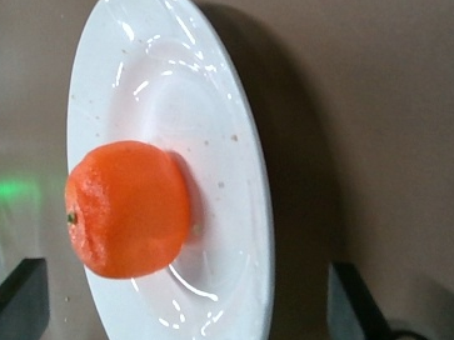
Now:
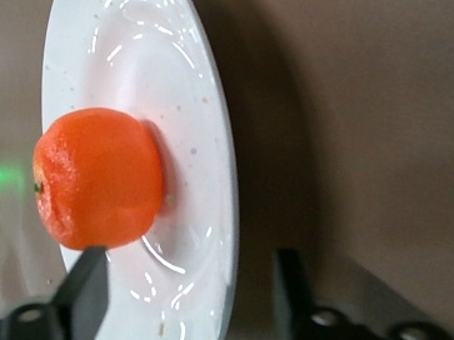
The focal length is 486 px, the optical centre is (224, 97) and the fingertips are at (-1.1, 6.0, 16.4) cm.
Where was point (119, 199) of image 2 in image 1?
[150, 230]
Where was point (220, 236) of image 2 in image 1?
[253, 267]
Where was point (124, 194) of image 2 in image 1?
[154, 225]
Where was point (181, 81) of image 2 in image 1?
[209, 118]
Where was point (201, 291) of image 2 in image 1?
[233, 318]
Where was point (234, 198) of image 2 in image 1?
[270, 234]
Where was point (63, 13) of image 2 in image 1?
[90, 47]
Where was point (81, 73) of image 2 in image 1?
[107, 103]
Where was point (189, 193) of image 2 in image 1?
[216, 223]
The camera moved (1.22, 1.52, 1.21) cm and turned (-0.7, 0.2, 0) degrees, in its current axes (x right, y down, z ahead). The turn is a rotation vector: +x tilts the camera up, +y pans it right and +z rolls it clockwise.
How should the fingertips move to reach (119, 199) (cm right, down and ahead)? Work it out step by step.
Same point in image 1: (150, 230)
Lens distortion: small
Corrected for the turn = (150, 230) rotated by (0.7, -0.2, 0) degrees = (149, 224)
Disparity in x = 149 − 119 = 30 px
Pixels from centre = 149 − 224 = -75 px
Depth = (focal length × move right − pixels from centre × move ahead) / disparity = (486 × 1.22 − (-75) × 1.21) / 30 = (592.92 − (-90.75)) / 30 = 683.67 / 30 = 22.8 cm
Right of the camera = (x − centre x) × depth / focal length = (119 − 224) × 22.8 / 486 = -4.9 cm
Down from the camera = (y − centre y) × depth / focal length = (199 − 97) × 22.8 / 486 = 4.8 cm
From the fingertips = (right, down, depth) − fingertips = (-4.9, 4.8, 22.8) − (-1.1, 6.0, 16.4) = (-3.8, -1.2, 6.4) cm
Would the fingertips close on that exact spot? no
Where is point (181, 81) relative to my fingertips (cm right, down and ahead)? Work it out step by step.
Same point in image 1: (209, 118)
Lens distortion: small
Corrected for the turn = (209, 118) rotated by (0.7, -0.2, 0) degrees = (207, 112)
Disparity in y = 112 − 81 = 31 px
Pixels from centre = 112 − 97 = 15 px
Depth = (focal length × move down − pixels from centre × move ahead) / disparity = (486 × 1.52 − 15 × 1.21) / 31 = (738.72 − 18.15) / 31 = 720.57 / 31 = 23.2 cm
Right of the camera = (x − centre x) × depth / focal length = (181 − 224) × 23.2 / 486 = -2.1 cm
Down from the camera = (y − centre y) × depth / focal length = (81 − 97) × 23.2 / 486 = -0.8 cm
From the fingertips = (right, down, depth) − fingertips = (-2.1, -0.8, 23.2) − (-1.1, 6.0, 16.4) = (-1.0, -6.8, 6.8) cm
Would the fingertips close on that exact spot? no
